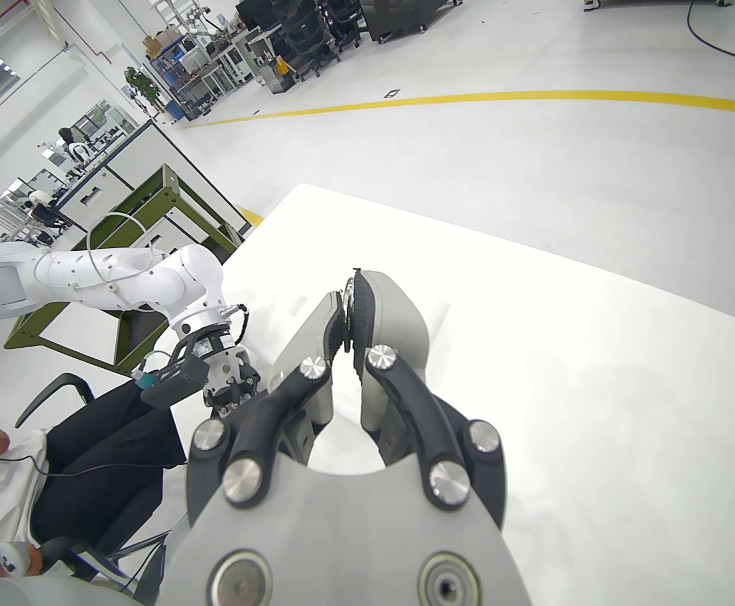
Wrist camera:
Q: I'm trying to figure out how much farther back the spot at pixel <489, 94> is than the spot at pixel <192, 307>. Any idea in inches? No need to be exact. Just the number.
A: 50
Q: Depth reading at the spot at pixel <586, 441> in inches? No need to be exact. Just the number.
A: 10
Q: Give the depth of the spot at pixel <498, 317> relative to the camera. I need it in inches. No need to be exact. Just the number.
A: 14
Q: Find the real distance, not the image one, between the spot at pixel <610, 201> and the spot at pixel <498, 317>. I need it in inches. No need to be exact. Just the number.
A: 42
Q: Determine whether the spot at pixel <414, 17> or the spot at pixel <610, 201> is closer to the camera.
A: spot at pixel <610, 201>
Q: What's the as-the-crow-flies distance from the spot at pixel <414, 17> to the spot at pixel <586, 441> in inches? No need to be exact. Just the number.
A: 148
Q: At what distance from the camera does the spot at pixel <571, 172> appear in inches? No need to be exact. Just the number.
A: 43
